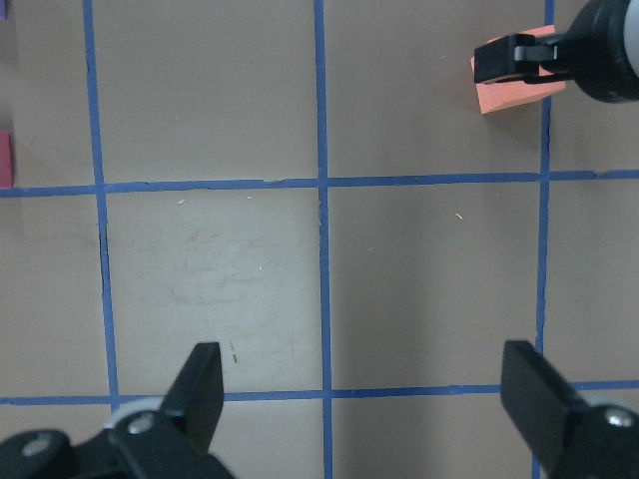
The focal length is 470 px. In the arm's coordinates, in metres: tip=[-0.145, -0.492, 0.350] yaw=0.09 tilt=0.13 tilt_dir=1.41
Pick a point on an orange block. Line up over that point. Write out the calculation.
Orange block: at (495, 95)
Spot straight below the gripper: (335, 247)
Gap right in the picture ≈ 0.155 m
Gap up in the picture ≈ 0.150 m
Picture right, in the arm's axes = (cos(yaw), sin(yaw)) = (cos(0.09), sin(0.09)) = (0.996, 0.090)
Picture up, in the arm's axes = (-sin(yaw), cos(yaw)) = (-0.090, 0.996)
Move = gap right × picture right + gap up × picture up = 0.155 × (0.996, 0.090) + 0.150 × (-0.090, 0.996) = (0.141, 0.163) m
New position = tip + move = (-0.145, -0.492) + (0.141, 0.163) = (-0.004, -0.329) m
Length of the move = √(0.141² + 0.163²) = 0.216 m
Lined up before the move (within 0.02 m)? 0.216 ≥ 0.02, so no
